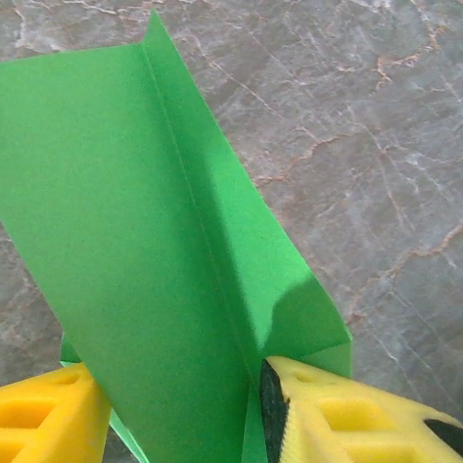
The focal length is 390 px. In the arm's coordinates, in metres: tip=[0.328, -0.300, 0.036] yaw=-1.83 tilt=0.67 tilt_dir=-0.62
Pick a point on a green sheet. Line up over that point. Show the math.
Green sheet: at (174, 283)
Where the gripper would land: (181, 377)
Error right in the image ≈ -0.001 m
Error up in the image ≈ 0.024 m
Image right, in the arm's axes = (cos(yaw), sin(yaw)) = (cos(-1.83), sin(-1.83)) = (-0.256, -0.967)
Image up, in the arm's axes = (-sin(yaw), cos(yaw)) = (0.967, -0.256)
Move = error right * image right + error up * image up = -0.001 * (-0.256, -0.967) + 0.024 * (0.967, -0.256) = (0.023, -0.005) m
Target = tip + move = (0.328, -0.300) + (0.023, -0.005) = (0.351, -0.305) m
Length of the move = sqrt(0.023^2 + (-0.005)^2) = 0.024 m
Lined up before moving (within 0.02 m)? 0.024 >= 0.02, so no
